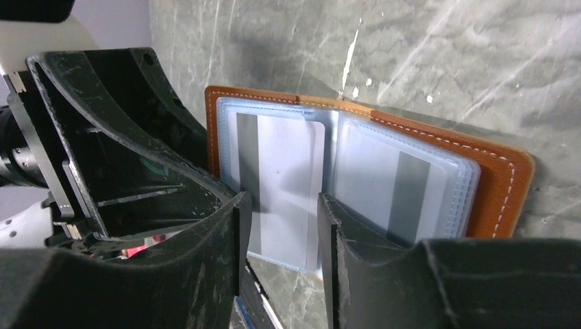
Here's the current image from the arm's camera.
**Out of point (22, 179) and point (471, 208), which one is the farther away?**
point (22, 179)

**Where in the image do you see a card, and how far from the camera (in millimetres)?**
(287, 164), 149 millimetres

